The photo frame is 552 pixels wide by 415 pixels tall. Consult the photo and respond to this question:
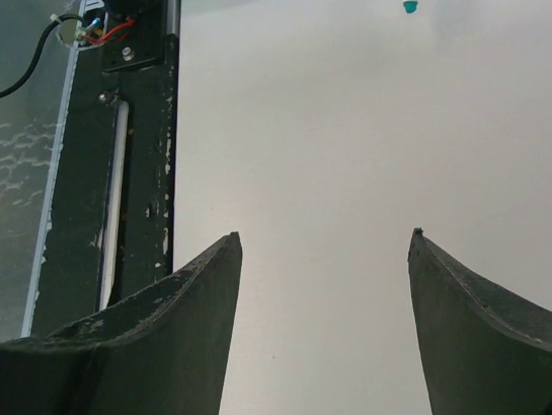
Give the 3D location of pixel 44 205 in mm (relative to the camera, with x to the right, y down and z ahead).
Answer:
(-220, -2, 446)

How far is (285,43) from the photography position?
0.46m

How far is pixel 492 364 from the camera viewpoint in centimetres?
7.2

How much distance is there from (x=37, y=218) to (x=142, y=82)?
17.1 centimetres

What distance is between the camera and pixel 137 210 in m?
0.42

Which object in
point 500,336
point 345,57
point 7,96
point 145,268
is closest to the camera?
point 500,336

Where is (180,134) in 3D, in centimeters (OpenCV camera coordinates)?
(-9.2, -7.2, 44.3)

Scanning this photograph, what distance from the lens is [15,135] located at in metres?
0.50

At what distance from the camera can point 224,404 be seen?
32.7 centimetres

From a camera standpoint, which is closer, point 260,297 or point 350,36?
point 260,297

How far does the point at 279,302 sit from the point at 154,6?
378mm

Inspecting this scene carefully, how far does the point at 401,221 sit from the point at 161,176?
22.7 centimetres

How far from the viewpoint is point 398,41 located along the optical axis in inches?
16.40

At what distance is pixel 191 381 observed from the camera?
0.324ft

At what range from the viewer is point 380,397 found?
0.30 metres

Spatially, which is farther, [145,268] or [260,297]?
[145,268]

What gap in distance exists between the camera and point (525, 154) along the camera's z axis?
334mm

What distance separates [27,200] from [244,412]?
29.9 centimetres

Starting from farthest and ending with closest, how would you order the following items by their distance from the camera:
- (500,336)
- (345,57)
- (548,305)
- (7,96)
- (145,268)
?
(7,96) → (345,57) → (145,268) → (548,305) → (500,336)

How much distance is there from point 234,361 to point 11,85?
1.386 feet

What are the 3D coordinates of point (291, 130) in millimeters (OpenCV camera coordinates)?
(15, -72, 408)

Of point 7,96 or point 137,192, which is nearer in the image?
point 137,192

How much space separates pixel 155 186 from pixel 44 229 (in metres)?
0.11
